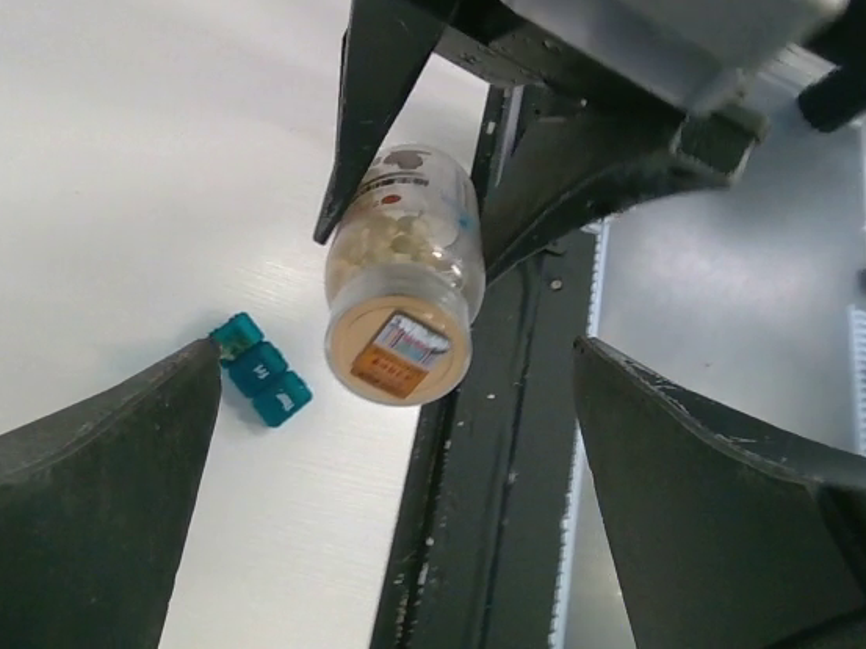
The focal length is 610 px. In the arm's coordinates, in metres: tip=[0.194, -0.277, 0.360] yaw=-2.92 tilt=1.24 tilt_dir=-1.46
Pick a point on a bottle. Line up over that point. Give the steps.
Bottle: pixel (406, 265)
Spot straight below the gripper: (369, 369)
Offset right in the image ≈ 0.007 m
Offset up in the image ≈ 0.028 m
Image right, in the arm's axes = (cos(yaw), sin(yaw)) = (cos(-2.92), sin(-2.92)) = (-0.976, -0.220)
Image up, in the arm's axes = (-sin(yaw), cos(yaw)) = (0.220, -0.976)
Move = offset right · image right + offset up · image up = 0.007 · (-0.976, -0.220) + 0.028 · (0.220, -0.976) = (-0.001, -0.029) m
Target = tip + move = (0.194, -0.277) + (-0.001, -0.029) = (0.193, -0.306) m
Length of the move = √((-0.001)² + (-0.029)²) = 0.029 m
Already lined up (within 0.02 m)? 0.029 ≥ 0.02, so no
